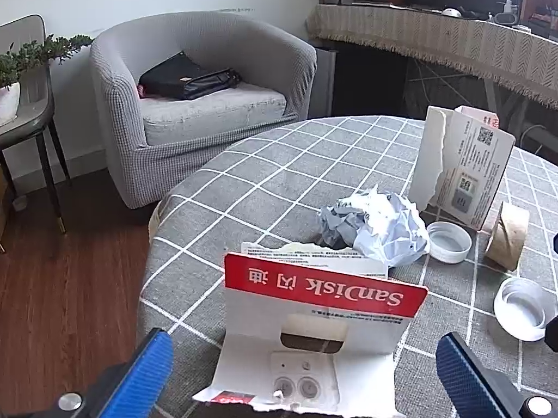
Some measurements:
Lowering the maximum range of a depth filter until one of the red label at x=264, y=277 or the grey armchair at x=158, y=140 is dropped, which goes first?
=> The grey armchair.
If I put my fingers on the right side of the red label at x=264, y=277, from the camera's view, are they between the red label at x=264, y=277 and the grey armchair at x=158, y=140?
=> No.
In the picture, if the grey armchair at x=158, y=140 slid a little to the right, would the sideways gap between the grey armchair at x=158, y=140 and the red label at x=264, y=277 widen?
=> No.
